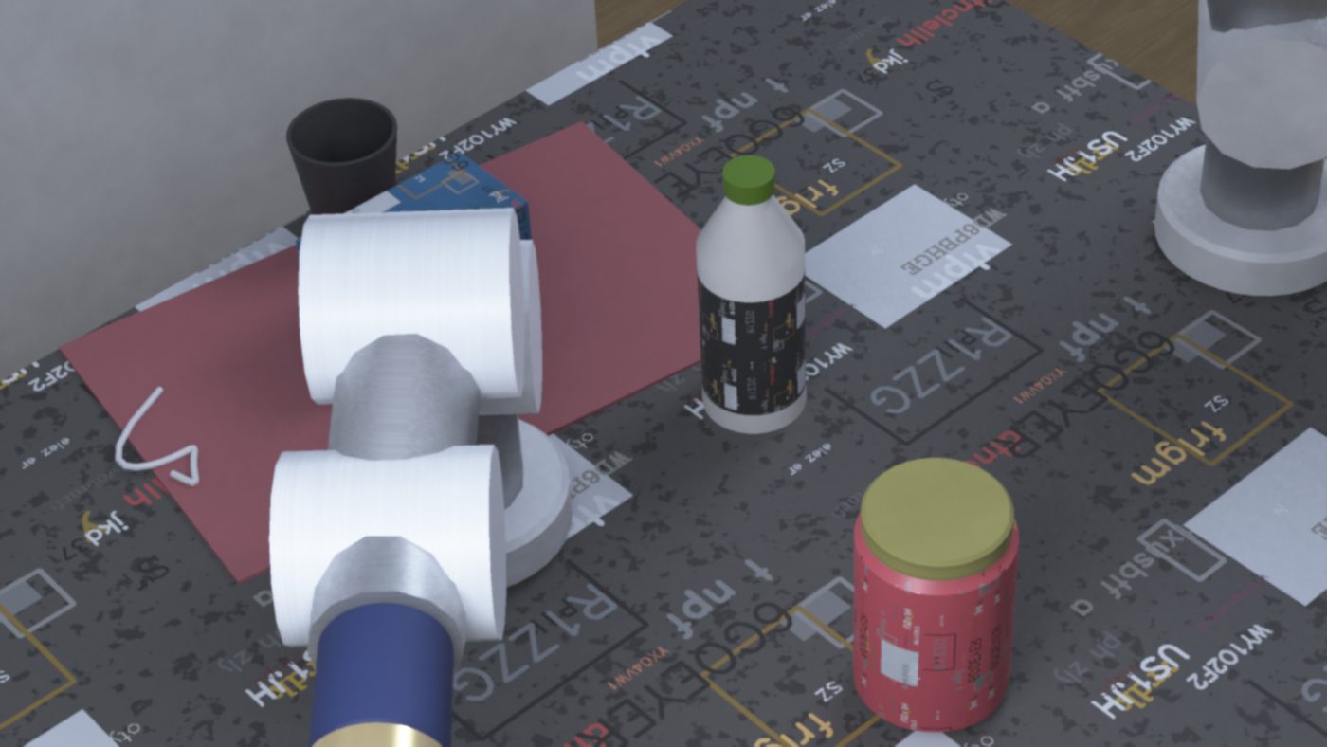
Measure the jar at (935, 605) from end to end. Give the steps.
Actual size ≈ 15.0 cm
Edge pixels: (934, 731), (937, 458)
Apparent size = √((937 − 934)² + (731 − 458)²) = 273 px
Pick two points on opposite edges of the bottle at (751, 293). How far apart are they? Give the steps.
Actual size ≈ 6.3 cm
Edge pixels: (697, 296), (804, 292)
Apparent size = √((804 − 697)² + (296 − 292)²) = 107 px
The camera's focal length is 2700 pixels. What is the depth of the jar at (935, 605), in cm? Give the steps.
Distance = focal length × actual size ÷ apparent size = 2700 × 15.0 ÷ 273 = 148.4 cm
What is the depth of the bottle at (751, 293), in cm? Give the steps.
Distance = focal length × actual size ÷ apparent size = 2700 × 6.3 ÷ 107 = 159.0 cm
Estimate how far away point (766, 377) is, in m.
1.62
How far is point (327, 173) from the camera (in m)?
1.73
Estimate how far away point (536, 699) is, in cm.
149.9
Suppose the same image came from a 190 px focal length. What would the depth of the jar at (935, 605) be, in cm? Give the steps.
Distance = focal length × actual size ÷ apparent size = 190 × 15.0 ÷ 273 = 10.4 cm
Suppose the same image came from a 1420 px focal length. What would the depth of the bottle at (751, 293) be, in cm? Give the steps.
Distance = focal length × actual size ÷ apparent size = 1420 × 6.3 ÷ 107 = 83.6 cm
